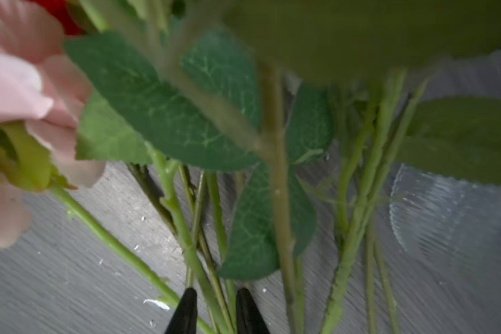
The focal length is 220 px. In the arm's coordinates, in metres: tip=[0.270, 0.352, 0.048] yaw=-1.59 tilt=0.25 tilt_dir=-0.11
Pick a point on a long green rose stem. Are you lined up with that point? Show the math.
Long green rose stem: at (72, 206)
Where the gripper would land: (214, 250)
Error right in the image ≈ -0.074 m
Error up in the image ≈ 0.030 m
Image right, in the arm's axes = (cos(yaw), sin(yaw)) = (cos(-1.59), sin(-1.59)) = (-0.019, -1.000)
Image up, in the arm's axes = (-sin(yaw), cos(yaw)) = (1.000, -0.019)
Move = error right × image right + error up × image up = -0.074 × (-0.019, -1.000) + 0.030 × (1.000, -0.019) = (0.031, 0.073) m
New position = tip + move = (0.270, 0.352) + (0.031, 0.073) = (0.301, 0.425) m
Length of the move = √(0.031² + 0.073²) = 0.079 m
Lined up (within 0.02 m)? 0.079 ≥ 0.02, so no
